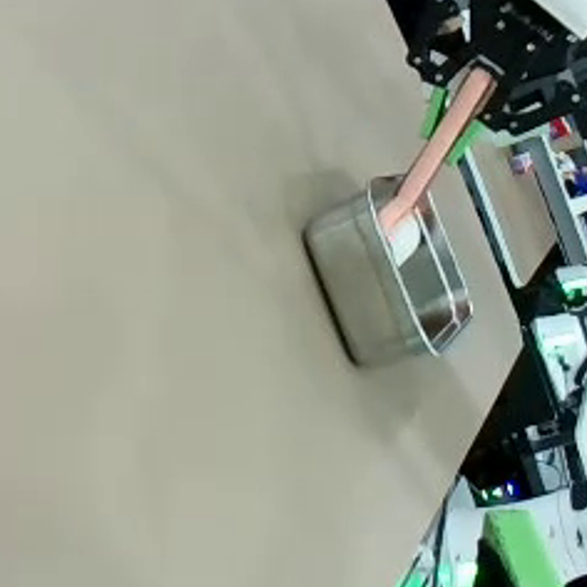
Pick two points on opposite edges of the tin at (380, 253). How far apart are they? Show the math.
True size ≈ 11.2 cm
Edge pixels: (356, 191), (419, 353)
Apparent size = √((419 − 356)² + (353 − 191)²) = 174 px
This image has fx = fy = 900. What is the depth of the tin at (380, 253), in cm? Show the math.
Depth = focal length × true size / apparent size = 900 × 11.2 / 174 = 57.9 cm
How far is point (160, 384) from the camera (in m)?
0.40
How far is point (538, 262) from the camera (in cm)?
236.3
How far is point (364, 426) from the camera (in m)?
0.58
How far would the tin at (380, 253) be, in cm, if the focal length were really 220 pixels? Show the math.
Depth = focal length × true size / apparent size = 220 × 11.2 / 174 = 14.2 cm
